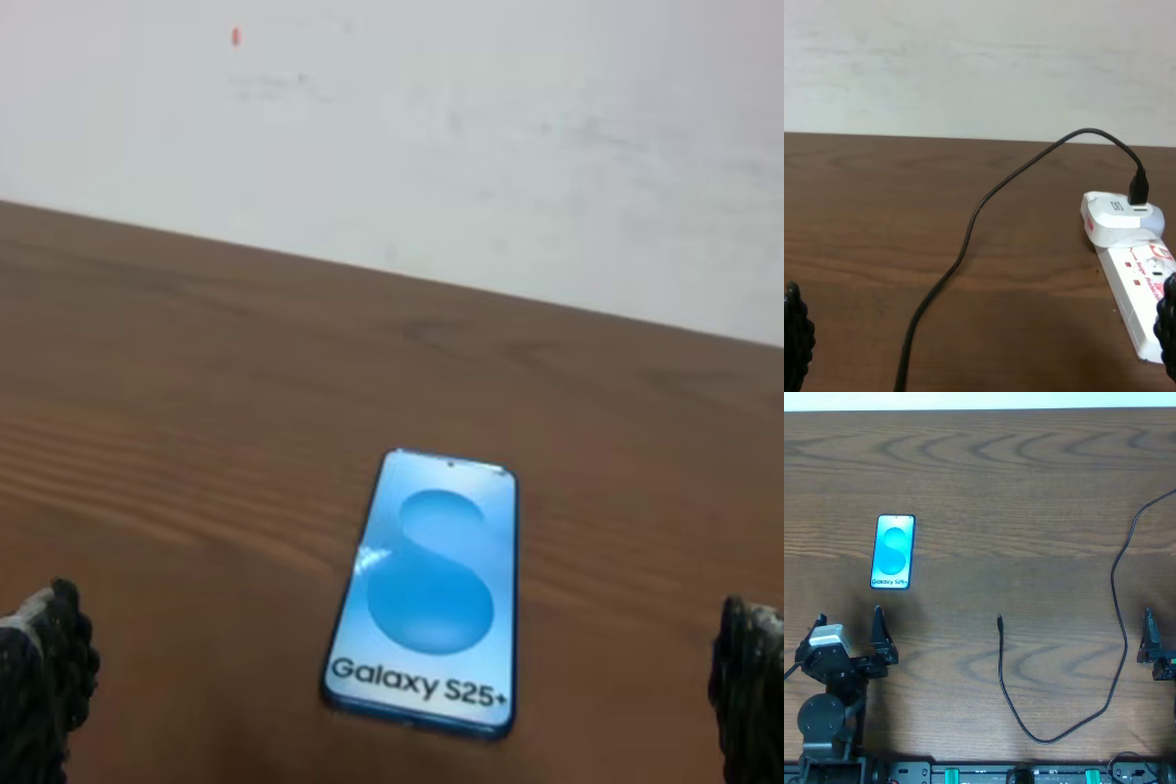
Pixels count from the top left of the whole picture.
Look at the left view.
What's the forward offset of the phone at x=427, y=593 from the fingertips along the tool axis in centimetres?
16.9

What's the horizontal offset of the phone at x=427, y=593 from the tool tip in this view in centimetres? Positive means right.
0.9

